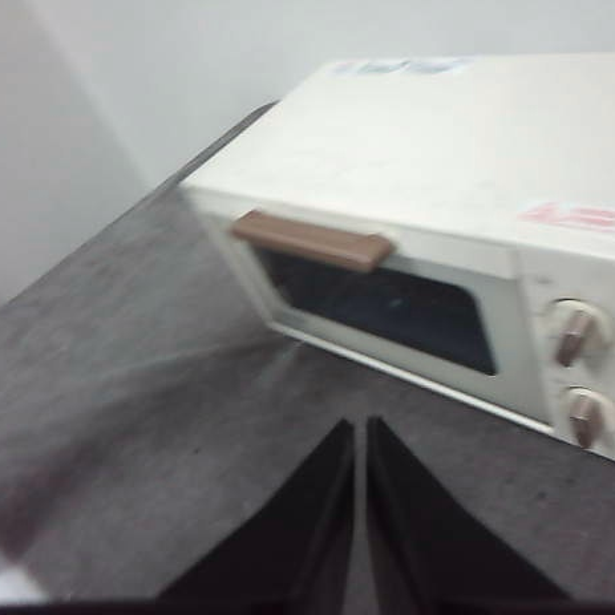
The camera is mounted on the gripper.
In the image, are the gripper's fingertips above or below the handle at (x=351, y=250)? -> Below.
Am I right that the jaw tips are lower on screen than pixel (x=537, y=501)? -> No.
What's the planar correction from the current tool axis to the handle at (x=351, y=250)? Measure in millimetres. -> Left 4 mm, down 37 mm.
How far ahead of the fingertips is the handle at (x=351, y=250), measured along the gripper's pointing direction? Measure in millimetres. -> About 252 mm.
